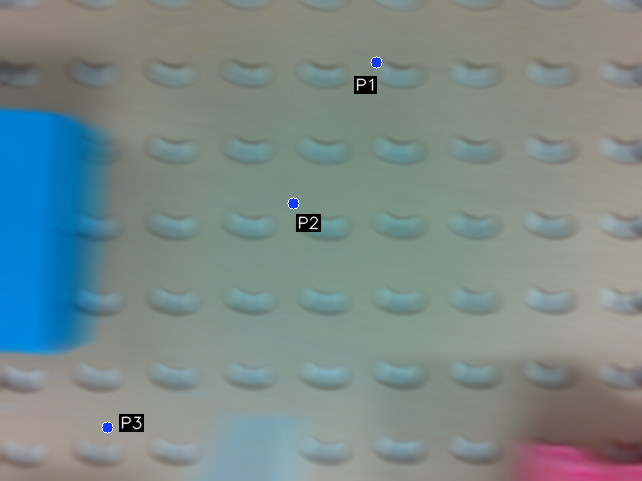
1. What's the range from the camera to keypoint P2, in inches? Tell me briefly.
That's 9.6 in.
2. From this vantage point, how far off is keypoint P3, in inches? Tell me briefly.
9.7 in from the camera.
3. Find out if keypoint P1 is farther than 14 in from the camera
No
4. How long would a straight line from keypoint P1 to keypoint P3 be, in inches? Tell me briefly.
roughly 6.0 in
